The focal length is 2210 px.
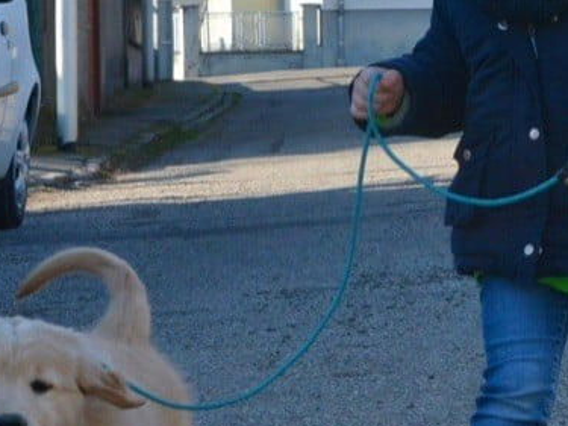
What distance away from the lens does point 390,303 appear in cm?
910

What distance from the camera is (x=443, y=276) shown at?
384 inches

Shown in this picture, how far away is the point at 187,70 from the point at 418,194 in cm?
3510

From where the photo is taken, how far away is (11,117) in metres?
12.5

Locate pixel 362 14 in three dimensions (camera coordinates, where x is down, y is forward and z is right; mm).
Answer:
(-4419, 49218, 1750)

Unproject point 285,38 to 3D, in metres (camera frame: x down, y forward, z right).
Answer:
(-4.11, 52.28, 0.04)

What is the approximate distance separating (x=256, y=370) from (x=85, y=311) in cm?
159

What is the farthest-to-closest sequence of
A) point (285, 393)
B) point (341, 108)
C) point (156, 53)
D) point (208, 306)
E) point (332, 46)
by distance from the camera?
point (332, 46) > point (156, 53) > point (341, 108) > point (208, 306) > point (285, 393)

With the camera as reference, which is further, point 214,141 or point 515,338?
point 214,141

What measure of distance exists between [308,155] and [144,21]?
15489 mm

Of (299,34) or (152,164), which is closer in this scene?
(152,164)

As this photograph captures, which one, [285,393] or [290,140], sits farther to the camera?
[290,140]

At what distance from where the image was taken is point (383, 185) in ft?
48.5

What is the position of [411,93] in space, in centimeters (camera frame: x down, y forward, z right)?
(-26, 482, 28)

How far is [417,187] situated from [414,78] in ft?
31.4

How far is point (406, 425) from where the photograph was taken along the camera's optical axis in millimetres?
6722

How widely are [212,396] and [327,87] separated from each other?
28641mm

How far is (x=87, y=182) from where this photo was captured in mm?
16785

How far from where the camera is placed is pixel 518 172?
4.59 m

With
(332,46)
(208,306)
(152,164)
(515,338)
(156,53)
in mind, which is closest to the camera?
(515,338)

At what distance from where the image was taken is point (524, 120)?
461 centimetres

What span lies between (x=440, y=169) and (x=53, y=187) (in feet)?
9.27

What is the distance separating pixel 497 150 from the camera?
4623mm
